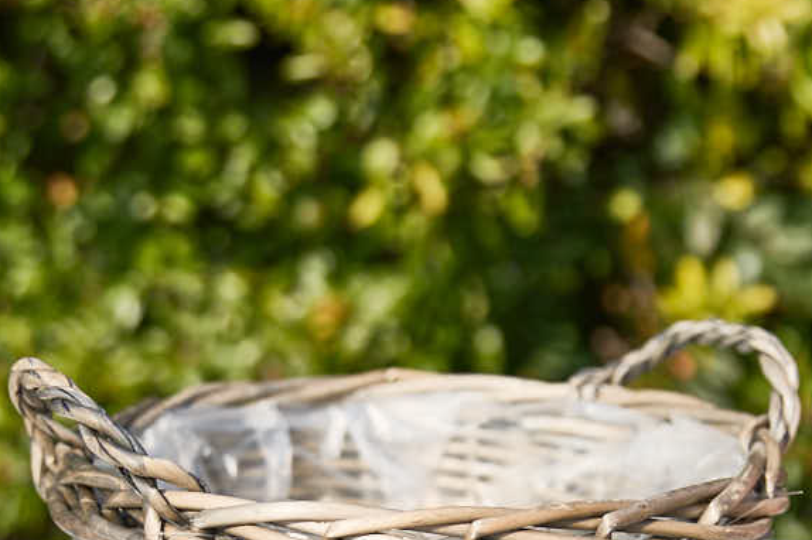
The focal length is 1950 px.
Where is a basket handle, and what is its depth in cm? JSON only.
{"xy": [761, 431], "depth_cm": 76.6}
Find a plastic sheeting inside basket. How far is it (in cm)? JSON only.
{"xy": [439, 451], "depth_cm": 98.1}
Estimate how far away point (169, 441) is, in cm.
87.8
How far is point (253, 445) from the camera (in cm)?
94.4
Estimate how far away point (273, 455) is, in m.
0.95
